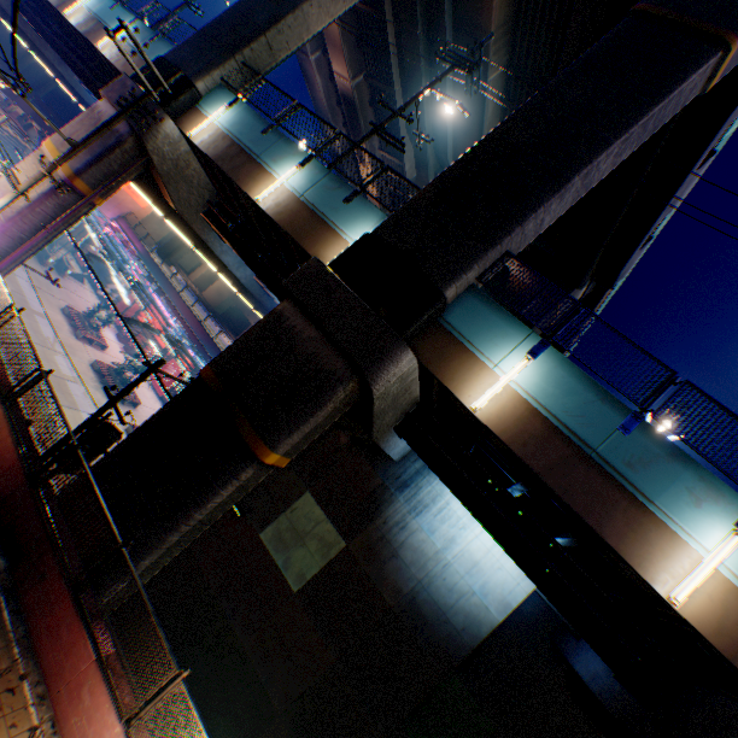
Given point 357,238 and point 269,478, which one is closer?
point 357,238

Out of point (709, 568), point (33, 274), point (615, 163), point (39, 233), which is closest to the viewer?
point (709, 568)

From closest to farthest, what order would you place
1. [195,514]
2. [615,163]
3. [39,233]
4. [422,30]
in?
[195,514]
[615,163]
[39,233]
[422,30]

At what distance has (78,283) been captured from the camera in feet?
131

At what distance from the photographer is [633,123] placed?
1045 cm

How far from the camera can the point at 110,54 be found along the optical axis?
18444 mm

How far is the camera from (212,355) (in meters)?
36.4

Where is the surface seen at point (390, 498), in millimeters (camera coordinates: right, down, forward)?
(941, 5834, 17438)

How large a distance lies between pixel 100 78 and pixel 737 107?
33352 mm

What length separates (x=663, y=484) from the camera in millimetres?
8009

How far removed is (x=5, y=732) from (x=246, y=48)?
2090 centimetres

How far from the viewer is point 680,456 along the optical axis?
26.6ft

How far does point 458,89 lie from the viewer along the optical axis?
22.9 m

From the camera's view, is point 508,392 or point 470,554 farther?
point 470,554

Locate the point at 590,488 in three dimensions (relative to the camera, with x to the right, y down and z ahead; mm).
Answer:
(4704, 2552, 8268)

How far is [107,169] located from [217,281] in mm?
54127

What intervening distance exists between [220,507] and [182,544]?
1404 millimetres

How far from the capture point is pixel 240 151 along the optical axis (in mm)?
14173

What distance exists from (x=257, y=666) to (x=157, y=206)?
2090 cm

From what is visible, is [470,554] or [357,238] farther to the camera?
[470,554]

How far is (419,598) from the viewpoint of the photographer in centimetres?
1590

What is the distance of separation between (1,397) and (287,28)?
17.2 meters

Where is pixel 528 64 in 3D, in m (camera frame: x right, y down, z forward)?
(8.33, -15.89, 20.05)
